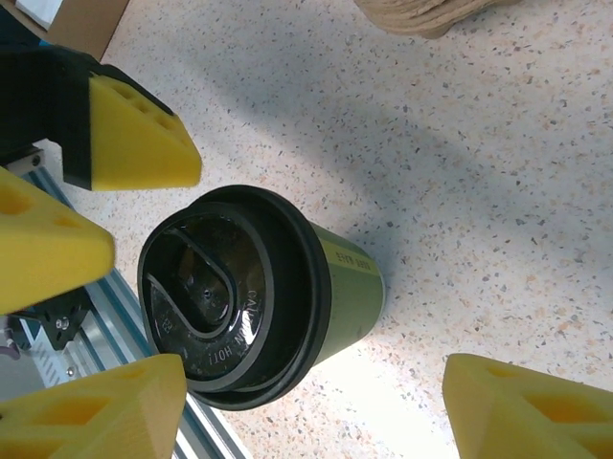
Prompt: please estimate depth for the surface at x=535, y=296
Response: 19 cm

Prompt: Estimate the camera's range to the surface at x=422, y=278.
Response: 22 cm

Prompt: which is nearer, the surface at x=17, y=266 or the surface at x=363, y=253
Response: the surface at x=17, y=266

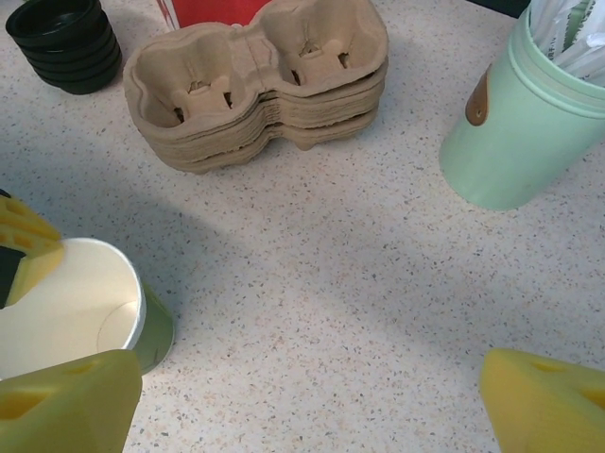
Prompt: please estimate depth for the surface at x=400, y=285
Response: 33 cm

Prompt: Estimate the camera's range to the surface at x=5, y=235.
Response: 19 cm

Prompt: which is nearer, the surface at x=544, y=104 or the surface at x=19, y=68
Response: the surface at x=544, y=104

